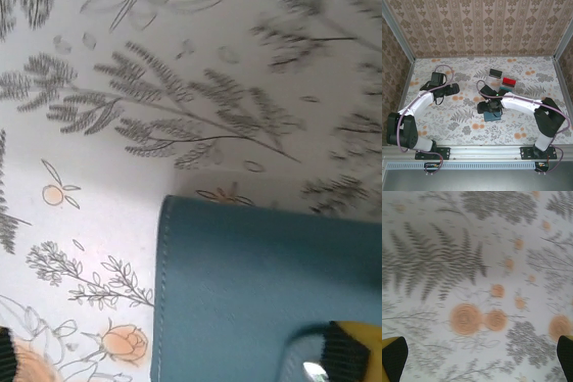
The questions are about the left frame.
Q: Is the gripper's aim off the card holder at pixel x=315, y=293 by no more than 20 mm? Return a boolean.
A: False
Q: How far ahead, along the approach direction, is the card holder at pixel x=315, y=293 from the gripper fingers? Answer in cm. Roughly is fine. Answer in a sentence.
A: In the gripper's forward direction, the gap from the tips to the card holder at pixel x=315, y=293 measures 2 cm.
